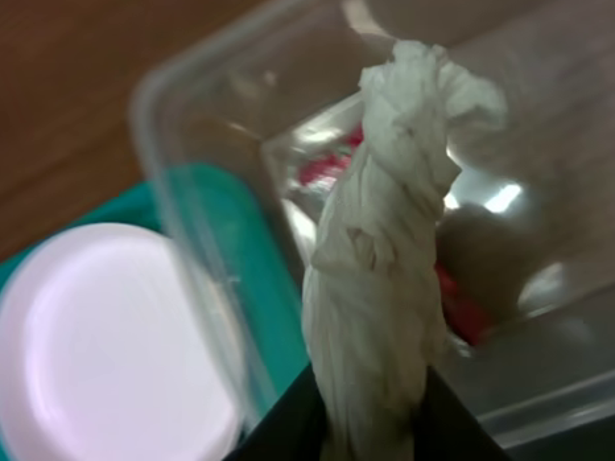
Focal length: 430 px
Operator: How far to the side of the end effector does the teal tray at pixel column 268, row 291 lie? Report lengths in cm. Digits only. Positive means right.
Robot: -6.1
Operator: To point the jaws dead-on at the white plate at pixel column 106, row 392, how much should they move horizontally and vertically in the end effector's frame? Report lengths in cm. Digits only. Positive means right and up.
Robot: (-17.6, -15.1)
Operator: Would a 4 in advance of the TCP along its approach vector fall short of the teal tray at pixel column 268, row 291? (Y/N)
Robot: Y
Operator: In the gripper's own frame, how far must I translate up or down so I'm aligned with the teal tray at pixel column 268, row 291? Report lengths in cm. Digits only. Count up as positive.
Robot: -7.5
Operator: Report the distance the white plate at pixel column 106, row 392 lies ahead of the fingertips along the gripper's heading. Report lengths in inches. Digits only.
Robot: 5.4
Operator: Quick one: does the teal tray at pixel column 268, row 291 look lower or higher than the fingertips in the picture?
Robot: higher
